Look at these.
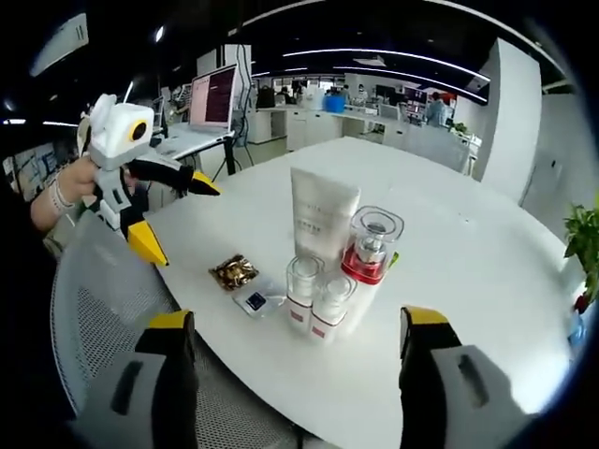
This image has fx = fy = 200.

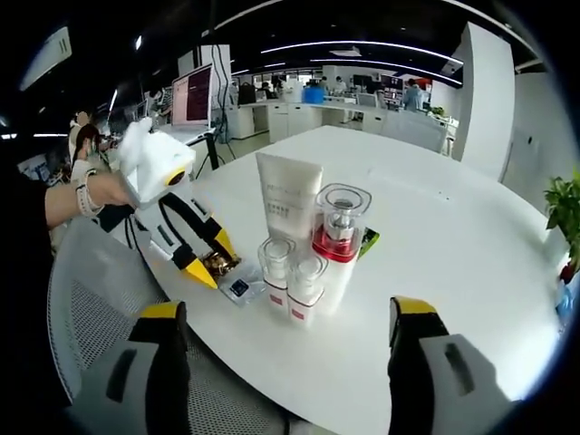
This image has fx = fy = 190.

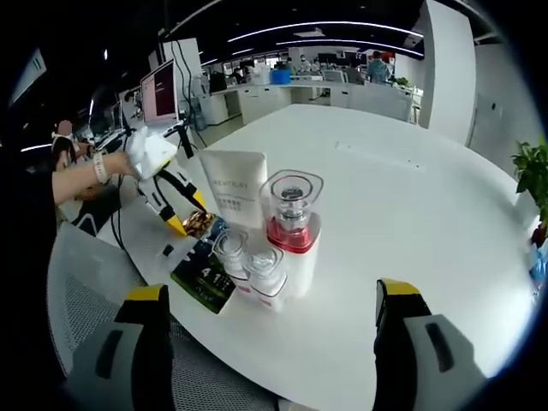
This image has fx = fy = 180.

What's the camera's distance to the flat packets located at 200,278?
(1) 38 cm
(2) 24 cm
2
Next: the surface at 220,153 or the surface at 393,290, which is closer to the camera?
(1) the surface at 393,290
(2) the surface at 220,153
1
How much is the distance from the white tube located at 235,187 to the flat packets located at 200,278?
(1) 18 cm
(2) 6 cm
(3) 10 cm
1
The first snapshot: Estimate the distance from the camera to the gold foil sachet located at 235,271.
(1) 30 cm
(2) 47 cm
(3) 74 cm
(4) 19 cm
1
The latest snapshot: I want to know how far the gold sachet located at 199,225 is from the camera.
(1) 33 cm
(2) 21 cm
1
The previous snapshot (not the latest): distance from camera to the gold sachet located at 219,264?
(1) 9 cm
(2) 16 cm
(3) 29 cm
3
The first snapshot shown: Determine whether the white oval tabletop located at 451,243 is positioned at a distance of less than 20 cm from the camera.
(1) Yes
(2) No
2
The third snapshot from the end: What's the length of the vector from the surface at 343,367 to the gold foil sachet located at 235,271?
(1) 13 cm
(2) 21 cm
2
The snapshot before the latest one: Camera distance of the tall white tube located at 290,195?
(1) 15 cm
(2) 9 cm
1
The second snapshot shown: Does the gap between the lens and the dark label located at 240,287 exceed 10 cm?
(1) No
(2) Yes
2
